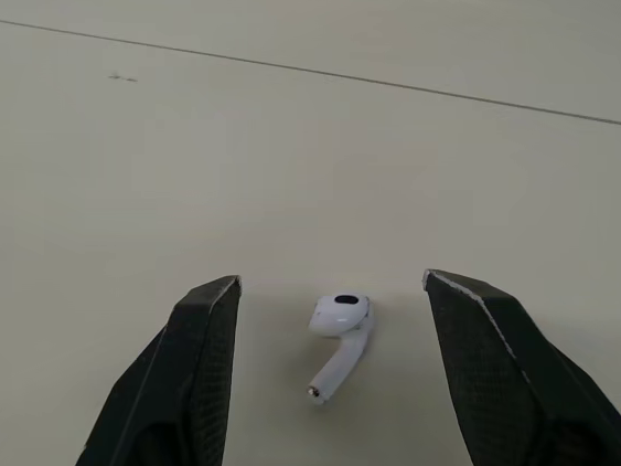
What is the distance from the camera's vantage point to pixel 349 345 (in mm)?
103

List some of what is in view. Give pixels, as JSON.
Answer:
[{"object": "table", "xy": [76, 144]}]

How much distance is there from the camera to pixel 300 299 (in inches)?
4.41

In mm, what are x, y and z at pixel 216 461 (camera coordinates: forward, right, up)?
(72, -16, -39)

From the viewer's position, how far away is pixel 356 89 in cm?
18.5

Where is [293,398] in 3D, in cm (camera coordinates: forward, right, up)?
(9.8, -0.4, -3.8)

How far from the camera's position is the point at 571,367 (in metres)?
0.064

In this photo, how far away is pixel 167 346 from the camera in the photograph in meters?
0.067

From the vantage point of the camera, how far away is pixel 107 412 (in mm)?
60

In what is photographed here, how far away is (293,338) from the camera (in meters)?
0.106

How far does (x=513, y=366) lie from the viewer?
6.3 centimetres
